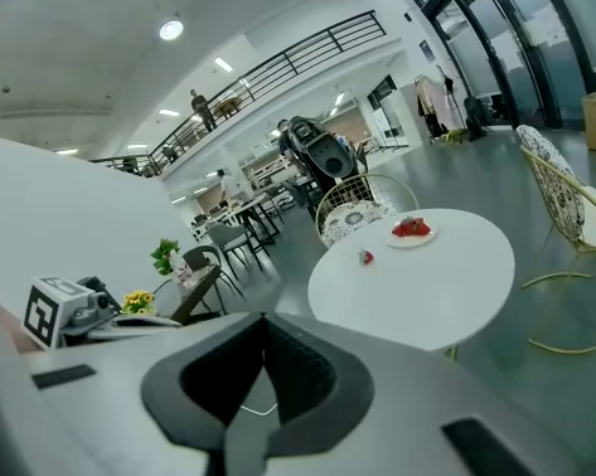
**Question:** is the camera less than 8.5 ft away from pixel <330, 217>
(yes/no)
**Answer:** yes

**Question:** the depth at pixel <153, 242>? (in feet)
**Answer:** 8.4 ft or so.

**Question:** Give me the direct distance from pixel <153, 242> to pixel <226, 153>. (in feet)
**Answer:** About 10.0 ft apart.

